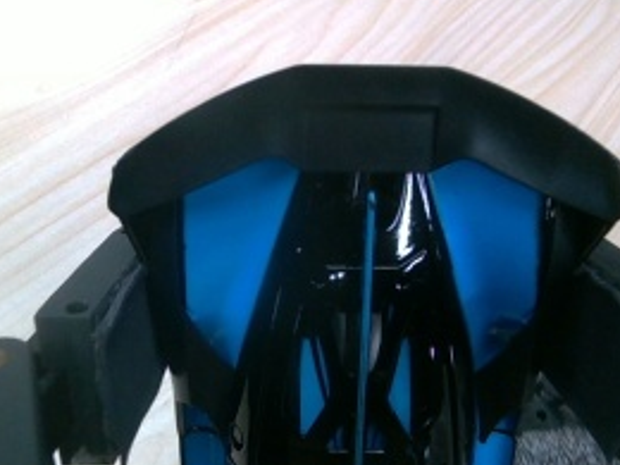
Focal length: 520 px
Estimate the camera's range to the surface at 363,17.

The z-distance from the camera to the surface at 363,17 is 302 millimeters.

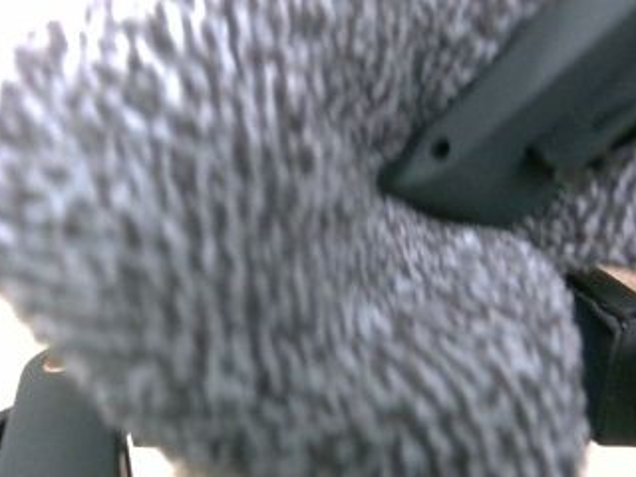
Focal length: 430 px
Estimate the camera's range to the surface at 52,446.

The z-distance from the camera to the surface at 52,446 is 52 millimeters.

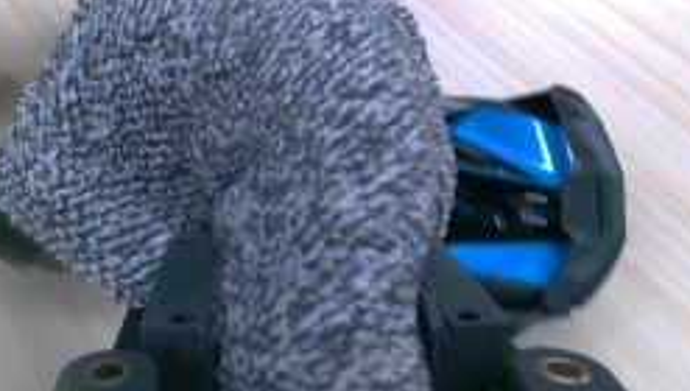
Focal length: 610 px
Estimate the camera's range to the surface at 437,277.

The z-distance from the camera to the surface at 437,277 is 82 millimeters.

